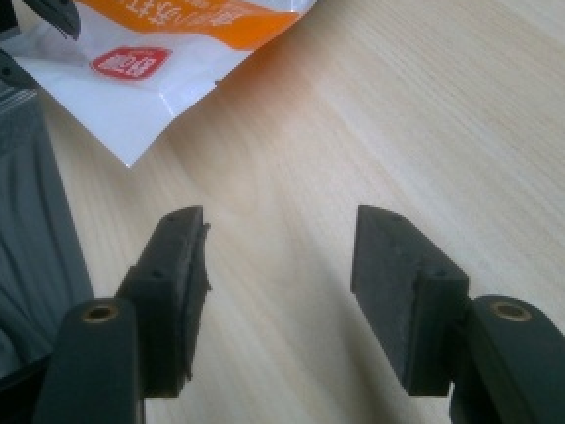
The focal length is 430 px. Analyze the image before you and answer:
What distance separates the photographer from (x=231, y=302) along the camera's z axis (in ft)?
0.457

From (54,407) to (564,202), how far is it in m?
0.145

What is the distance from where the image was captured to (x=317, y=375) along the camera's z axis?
4.93 inches

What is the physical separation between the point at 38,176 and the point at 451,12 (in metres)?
0.243

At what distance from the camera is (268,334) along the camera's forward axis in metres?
0.133

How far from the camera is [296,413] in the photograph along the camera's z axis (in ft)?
0.398

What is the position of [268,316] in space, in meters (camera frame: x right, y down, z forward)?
(-0.005, 0.033, 0.135)

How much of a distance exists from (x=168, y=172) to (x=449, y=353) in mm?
126

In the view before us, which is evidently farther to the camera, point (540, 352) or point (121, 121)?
point (121, 121)

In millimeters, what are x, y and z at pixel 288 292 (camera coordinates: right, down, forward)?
(2, 26, 138)

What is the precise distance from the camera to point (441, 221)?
0.141 meters

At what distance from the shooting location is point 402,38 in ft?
0.587

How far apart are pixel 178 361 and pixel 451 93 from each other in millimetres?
138

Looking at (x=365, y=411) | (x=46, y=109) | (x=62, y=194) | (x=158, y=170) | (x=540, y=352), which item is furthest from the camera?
(x=62, y=194)

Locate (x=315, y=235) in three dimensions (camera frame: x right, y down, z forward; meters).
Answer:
(0.011, 0.008, 0.146)

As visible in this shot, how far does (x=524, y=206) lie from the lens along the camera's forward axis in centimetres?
13.9

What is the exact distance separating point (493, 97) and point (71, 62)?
16.8cm

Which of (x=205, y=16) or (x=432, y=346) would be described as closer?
(x=432, y=346)

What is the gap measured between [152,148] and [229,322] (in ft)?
0.270

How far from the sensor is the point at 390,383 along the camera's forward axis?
4.79 inches

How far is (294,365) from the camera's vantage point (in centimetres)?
12.7

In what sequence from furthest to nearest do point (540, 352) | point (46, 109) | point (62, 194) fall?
point (62, 194) > point (46, 109) > point (540, 352)

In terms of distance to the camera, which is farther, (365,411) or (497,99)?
(497,99)
